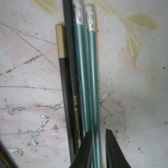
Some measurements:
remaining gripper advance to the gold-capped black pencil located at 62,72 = 16 millimeters
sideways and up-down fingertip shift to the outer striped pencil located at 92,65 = 6 millimeters to the left, 62 millimeters up
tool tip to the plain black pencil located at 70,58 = 75 millimeters
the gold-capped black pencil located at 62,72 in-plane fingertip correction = 33 millimeters to the left, 57 millimeters up
